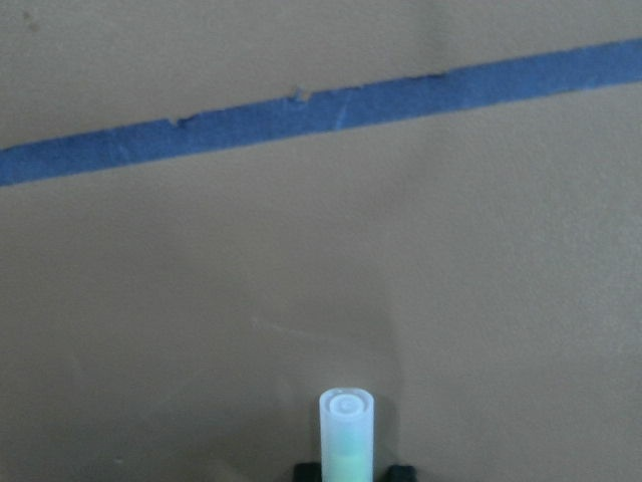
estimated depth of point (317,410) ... 144 millimeters.
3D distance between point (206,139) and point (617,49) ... 103 millimeters.
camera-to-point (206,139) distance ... 121 millimeters.
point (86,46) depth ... 115 millimeters.
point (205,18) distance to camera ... 112 millimeters.
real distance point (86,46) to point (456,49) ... 91 millimeters.
